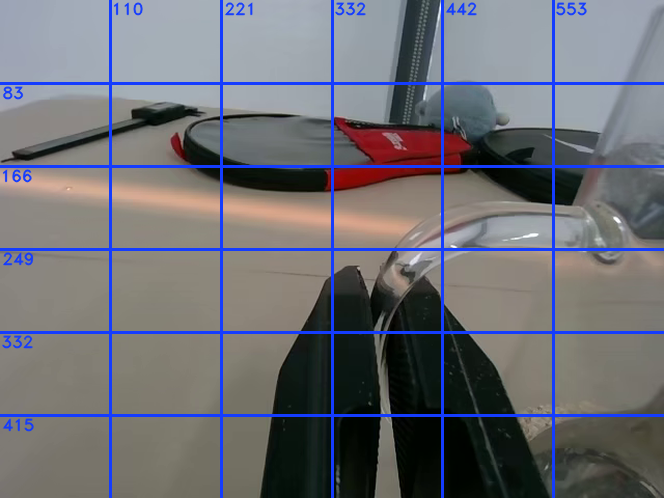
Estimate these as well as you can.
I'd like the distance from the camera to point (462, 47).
697 mm

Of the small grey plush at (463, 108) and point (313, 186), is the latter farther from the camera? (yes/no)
no

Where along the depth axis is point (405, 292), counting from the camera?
74 mm

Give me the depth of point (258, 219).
270 mm

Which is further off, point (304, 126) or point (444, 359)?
point (304, 126)

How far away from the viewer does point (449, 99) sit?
445 mm

